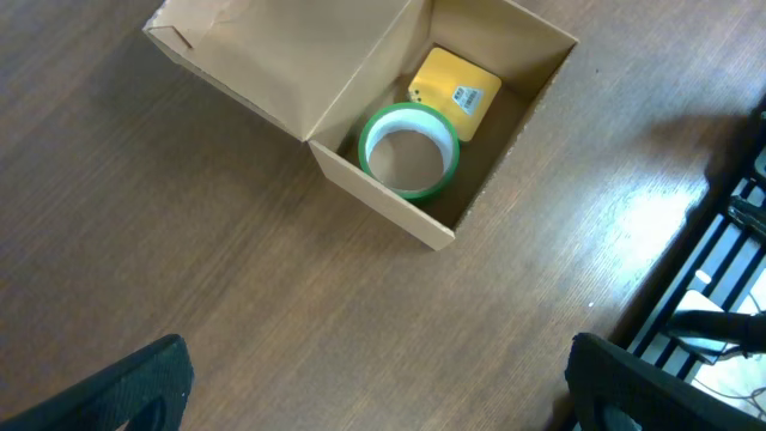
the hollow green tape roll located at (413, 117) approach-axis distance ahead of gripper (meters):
0.31
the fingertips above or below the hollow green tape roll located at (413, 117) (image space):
below
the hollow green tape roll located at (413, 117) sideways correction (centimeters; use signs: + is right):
3
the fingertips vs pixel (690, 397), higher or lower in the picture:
higher
